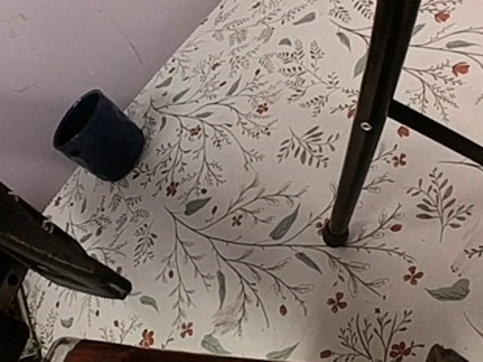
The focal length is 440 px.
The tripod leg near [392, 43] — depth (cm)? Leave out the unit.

13.0

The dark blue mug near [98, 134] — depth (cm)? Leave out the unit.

49.9

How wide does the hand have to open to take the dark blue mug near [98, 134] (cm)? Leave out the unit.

8.4

